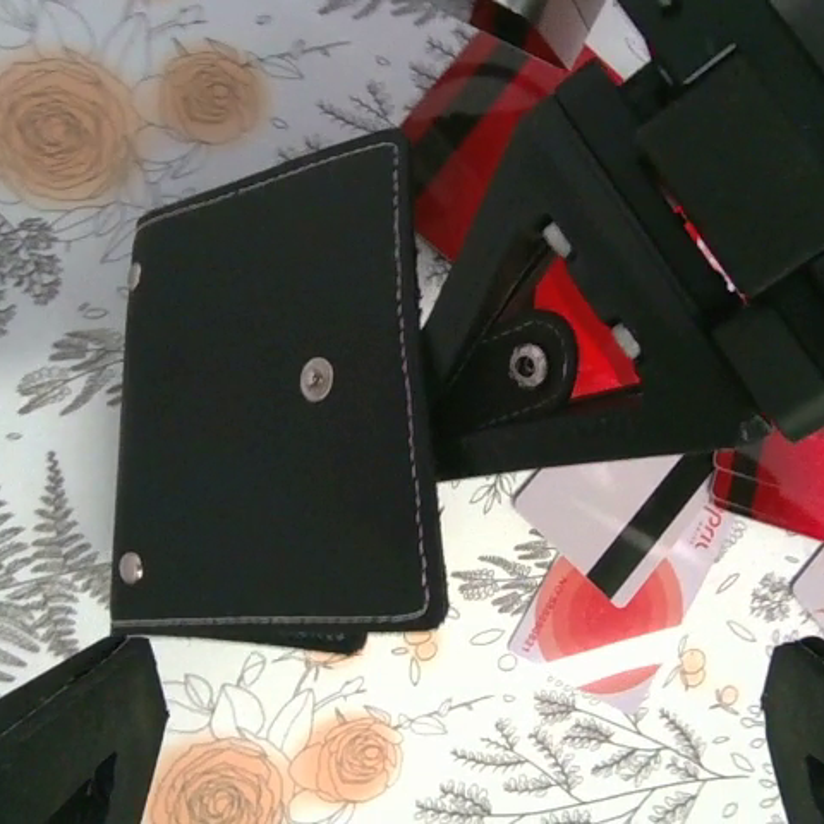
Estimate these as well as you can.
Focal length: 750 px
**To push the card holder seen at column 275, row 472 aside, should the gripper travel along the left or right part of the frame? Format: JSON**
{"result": "left"}

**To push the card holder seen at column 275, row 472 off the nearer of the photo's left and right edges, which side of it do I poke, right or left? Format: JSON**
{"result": "right"}

